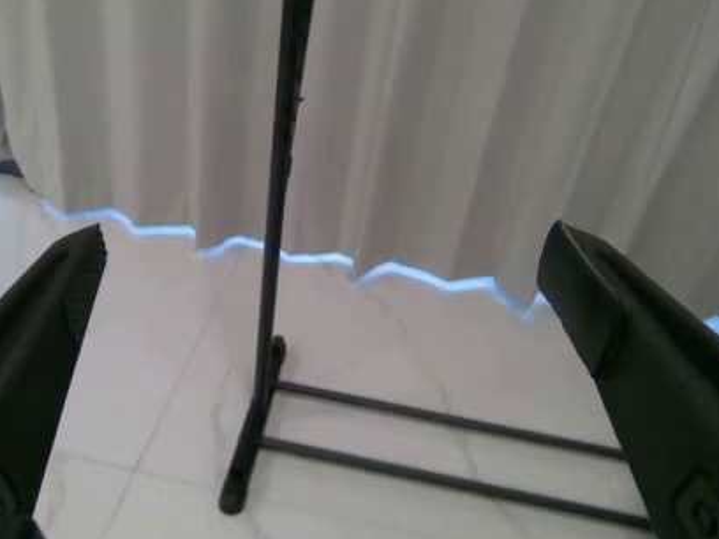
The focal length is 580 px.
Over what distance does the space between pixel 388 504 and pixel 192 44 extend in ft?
3.35

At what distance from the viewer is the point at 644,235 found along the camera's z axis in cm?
144.7

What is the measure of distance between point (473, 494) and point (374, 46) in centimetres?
91.2

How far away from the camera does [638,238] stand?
4.756 ft

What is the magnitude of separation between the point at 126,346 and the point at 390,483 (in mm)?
587

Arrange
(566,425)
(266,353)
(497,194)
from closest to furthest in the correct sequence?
(266,353) < (566,425) < (497,194)

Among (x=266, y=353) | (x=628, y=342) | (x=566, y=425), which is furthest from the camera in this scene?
(x=566, y=425)

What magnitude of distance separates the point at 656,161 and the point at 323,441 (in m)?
0.93

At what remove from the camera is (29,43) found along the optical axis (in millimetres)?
1285

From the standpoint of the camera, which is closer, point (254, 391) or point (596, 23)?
point (254, 391)

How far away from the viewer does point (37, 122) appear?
138.0cm

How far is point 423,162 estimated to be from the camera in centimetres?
139.4

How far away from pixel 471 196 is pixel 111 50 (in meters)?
0.93

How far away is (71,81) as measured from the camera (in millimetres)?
1315

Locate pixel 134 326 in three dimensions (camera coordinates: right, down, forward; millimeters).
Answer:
(-484, 126, 1179)

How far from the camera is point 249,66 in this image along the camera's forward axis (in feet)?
4.22

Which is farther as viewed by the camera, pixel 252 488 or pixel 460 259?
pixel 460 259

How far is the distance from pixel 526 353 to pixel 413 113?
23.57 inches

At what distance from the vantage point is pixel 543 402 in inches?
48.41

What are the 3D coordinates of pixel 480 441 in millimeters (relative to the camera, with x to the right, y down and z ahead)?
(218, 319, 1104)

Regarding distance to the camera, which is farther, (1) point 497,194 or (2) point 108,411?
(1) point 497,194

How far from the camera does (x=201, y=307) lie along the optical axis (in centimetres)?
128.1

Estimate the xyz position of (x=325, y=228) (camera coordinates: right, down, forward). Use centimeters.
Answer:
(-9.3, -10.6, 148.7)
